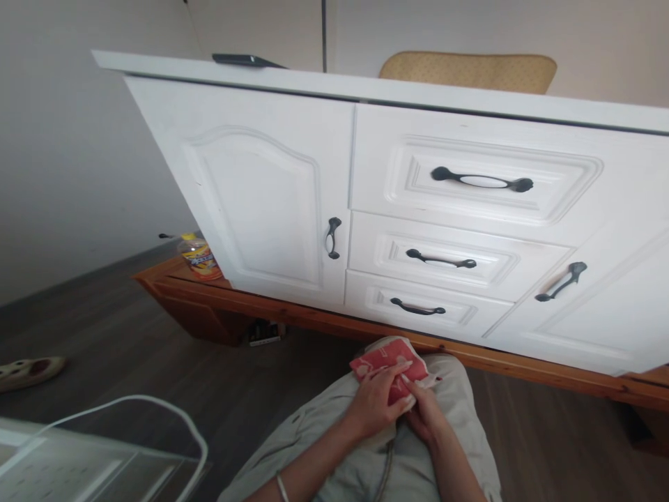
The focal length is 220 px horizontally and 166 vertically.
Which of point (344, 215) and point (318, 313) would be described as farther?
point (318, 313)

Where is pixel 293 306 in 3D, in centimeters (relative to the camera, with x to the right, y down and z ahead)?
(-12.7, 23.9, 76.6)

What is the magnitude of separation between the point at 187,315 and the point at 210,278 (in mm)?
295

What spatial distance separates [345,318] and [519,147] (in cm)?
69.7

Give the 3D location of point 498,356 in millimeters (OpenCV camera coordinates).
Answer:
(471, 411, 548)

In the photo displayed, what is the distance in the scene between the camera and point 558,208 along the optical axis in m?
0.249

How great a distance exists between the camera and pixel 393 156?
0.997 feet

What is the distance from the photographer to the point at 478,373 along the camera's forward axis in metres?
0.935

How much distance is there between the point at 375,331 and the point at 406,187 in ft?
1.864

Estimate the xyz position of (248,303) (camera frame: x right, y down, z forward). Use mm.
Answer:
(-276, 232, 813)

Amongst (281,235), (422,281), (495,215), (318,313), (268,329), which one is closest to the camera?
(495,215)

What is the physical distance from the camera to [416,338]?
2.046 ft

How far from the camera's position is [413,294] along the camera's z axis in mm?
510

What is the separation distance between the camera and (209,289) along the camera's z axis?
2.950 feet

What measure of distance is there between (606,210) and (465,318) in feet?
1.380

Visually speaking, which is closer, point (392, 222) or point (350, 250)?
point (392, 222)

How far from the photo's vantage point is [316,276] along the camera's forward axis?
615mm

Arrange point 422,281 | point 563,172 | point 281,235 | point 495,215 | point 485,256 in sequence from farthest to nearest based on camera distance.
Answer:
point 281,235, point 422,281, point 485,256, point 495,215, point 563,172

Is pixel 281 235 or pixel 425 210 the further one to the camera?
pixel 281 235

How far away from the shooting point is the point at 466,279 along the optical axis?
0.418 metres

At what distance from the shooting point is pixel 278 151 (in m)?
0.395

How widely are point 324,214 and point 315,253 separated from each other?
14.5 centimetres

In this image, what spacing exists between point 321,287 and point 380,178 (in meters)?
0.439
